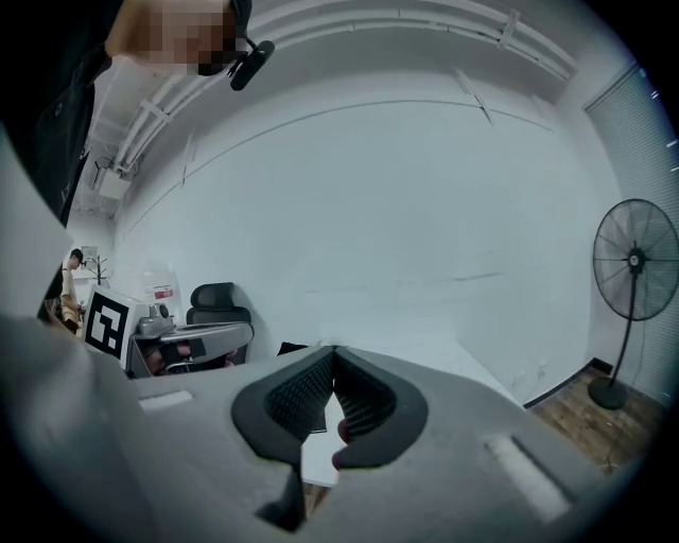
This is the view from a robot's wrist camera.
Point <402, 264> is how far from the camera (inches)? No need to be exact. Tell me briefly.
28 inches from the camera.
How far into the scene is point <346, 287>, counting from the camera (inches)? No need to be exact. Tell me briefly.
About 30 inches.
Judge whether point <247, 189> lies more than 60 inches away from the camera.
no
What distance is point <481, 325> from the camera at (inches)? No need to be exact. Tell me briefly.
About 24 inches.
